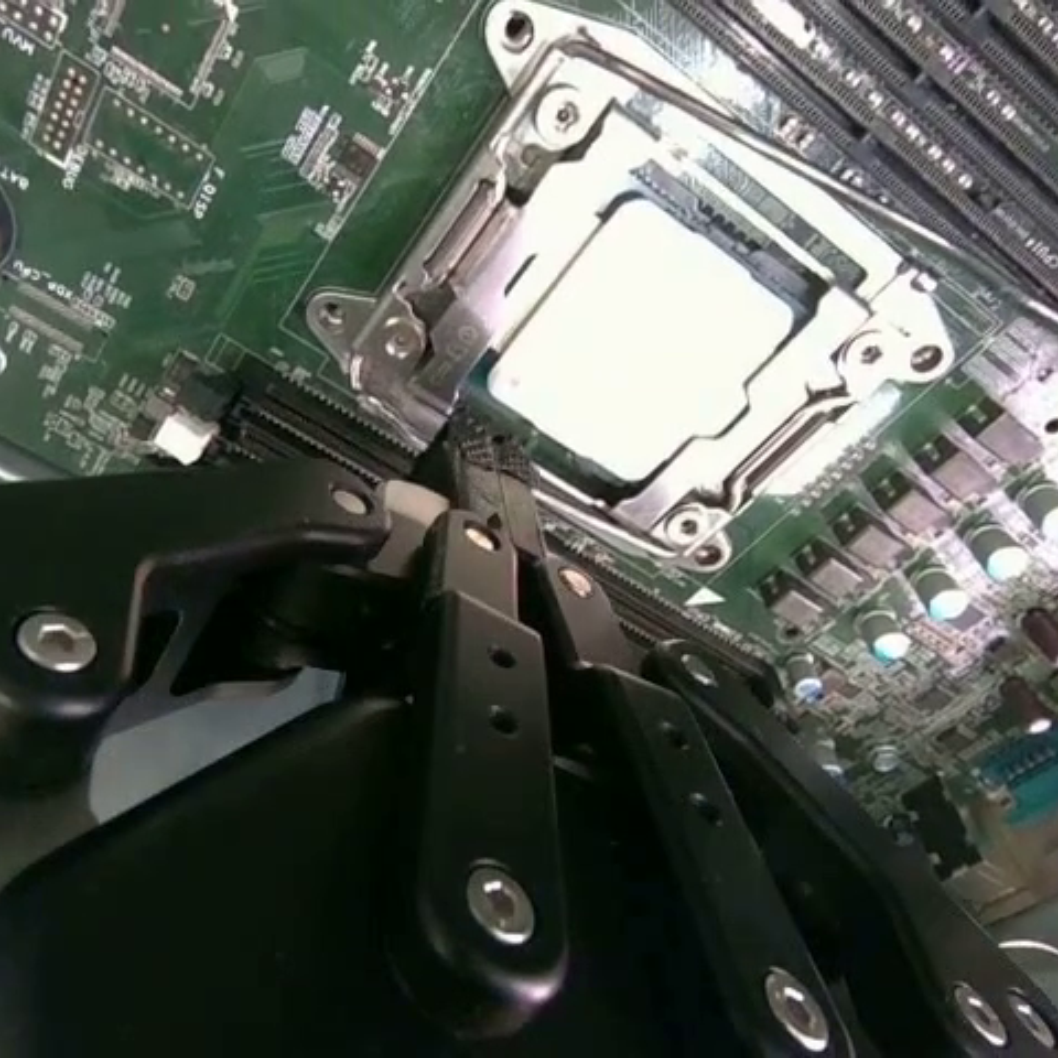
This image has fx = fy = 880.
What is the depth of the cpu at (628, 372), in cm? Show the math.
True size ≈ 4.3 cm
Edge pixels: (572, 449), (719, 248)
Size in the image = sqrt((719 - 572)^2 + (449 - 248)^2) = 249 px
Depth = focal length * true size / size in the image = 880 * 4.3 / 249 = 15.2 cm
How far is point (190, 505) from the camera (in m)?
0.094
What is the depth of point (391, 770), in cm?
8.0
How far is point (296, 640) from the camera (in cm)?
10.7
